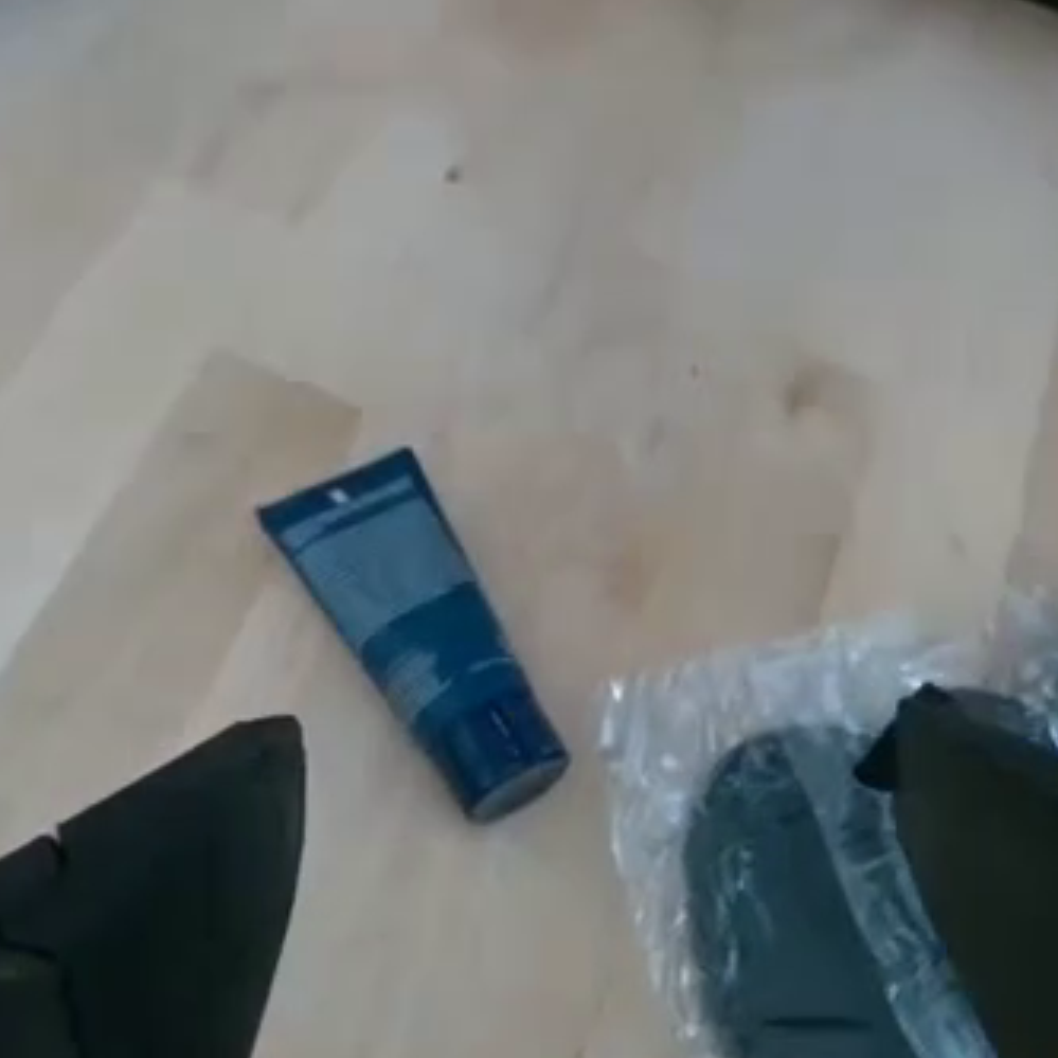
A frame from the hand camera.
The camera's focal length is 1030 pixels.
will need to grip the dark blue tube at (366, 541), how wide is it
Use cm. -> 3.3 cm
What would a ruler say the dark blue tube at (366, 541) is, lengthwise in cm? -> 9.6 cm
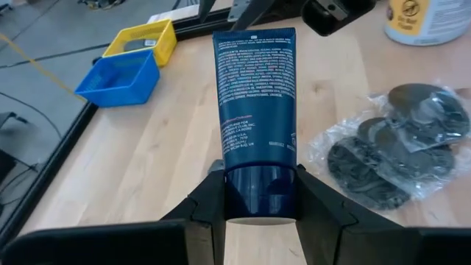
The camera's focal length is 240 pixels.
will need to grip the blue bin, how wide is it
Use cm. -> 16.8 cm
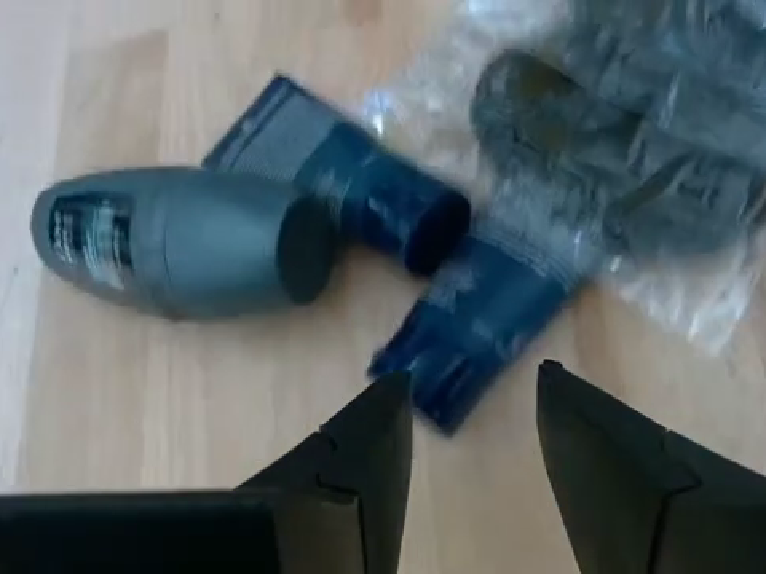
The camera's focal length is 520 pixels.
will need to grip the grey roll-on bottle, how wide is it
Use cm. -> 4.1 cm
